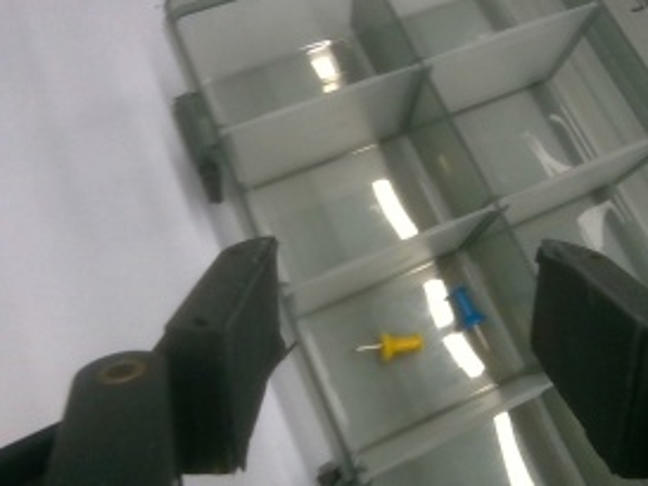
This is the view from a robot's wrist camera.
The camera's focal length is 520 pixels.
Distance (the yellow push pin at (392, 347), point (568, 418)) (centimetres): 5.7
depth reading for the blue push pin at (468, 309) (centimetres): 16.7
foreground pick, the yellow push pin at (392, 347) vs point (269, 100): yellow push pin at (392, 347)
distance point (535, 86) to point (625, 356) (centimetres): 15.3
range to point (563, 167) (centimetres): 18.6
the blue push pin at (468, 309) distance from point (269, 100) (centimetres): 10.4
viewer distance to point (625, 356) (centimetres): 6.7
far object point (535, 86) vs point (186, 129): point (535, 86)
